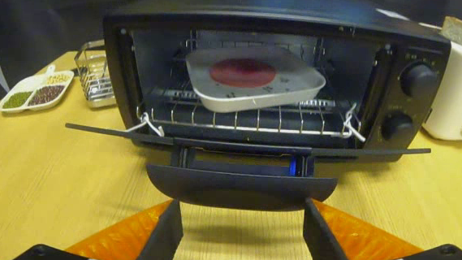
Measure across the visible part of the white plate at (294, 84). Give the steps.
Real span ≈ 14.4 cm
Edge pixels: (191, 81), (321, 75)
Span in the image = √((321 − 191)² + (81 − 75)²) = 130 px
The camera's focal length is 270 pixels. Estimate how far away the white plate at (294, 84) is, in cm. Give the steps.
Depth = focal length × real span ÷ span in the image = 270 × 14.4 ÷ 130 = 29.9 cm
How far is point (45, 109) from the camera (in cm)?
36.2
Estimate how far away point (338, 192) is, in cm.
24.6
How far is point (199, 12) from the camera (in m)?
0.166
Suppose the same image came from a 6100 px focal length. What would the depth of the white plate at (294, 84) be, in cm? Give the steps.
Depth = focal length × real span ÷ span in the image = 6100 × 14.4 ÷ 130 = 675.7 cm
